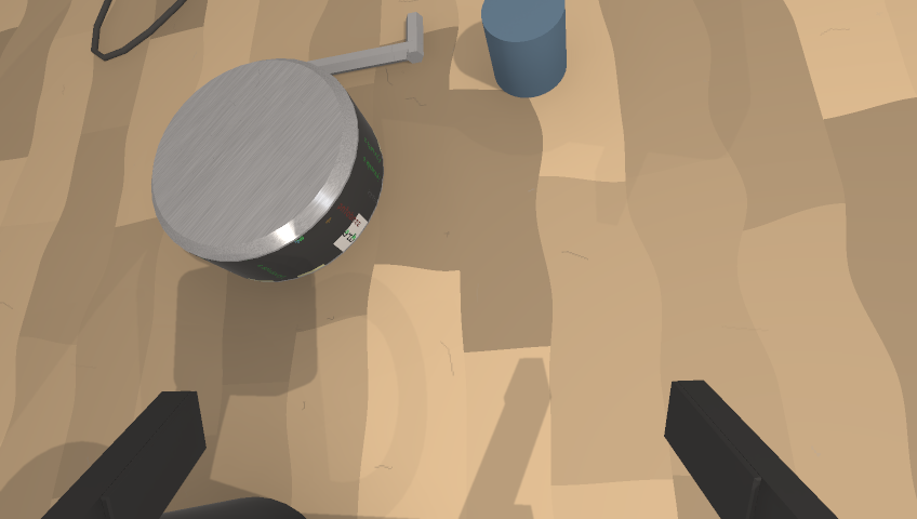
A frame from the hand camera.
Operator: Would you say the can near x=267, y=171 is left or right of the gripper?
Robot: Left
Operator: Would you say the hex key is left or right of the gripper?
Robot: Left
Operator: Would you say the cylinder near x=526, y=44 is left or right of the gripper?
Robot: Right
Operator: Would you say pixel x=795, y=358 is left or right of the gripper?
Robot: Right
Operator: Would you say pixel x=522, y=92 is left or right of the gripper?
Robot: Right
